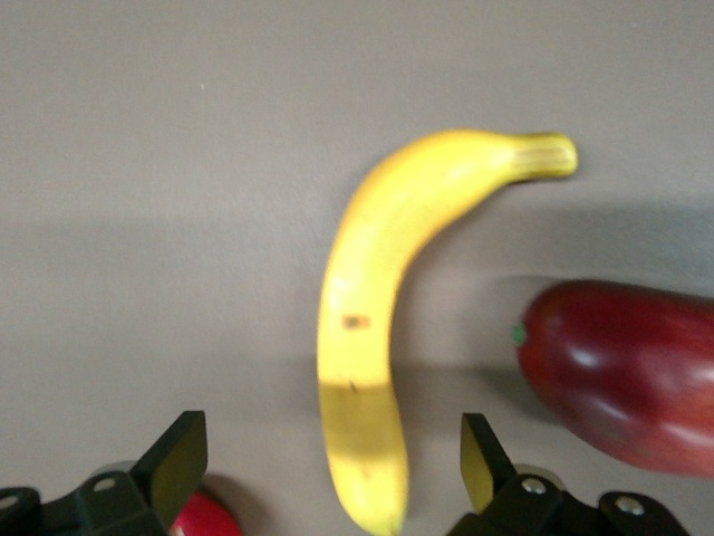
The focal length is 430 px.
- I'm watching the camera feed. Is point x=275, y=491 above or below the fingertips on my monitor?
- Below.
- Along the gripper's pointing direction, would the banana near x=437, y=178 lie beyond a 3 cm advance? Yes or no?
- No.
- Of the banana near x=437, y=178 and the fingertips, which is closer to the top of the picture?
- The banana near x=437, y=178.
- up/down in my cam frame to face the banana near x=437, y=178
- Up.
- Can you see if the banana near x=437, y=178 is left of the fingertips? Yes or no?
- No.
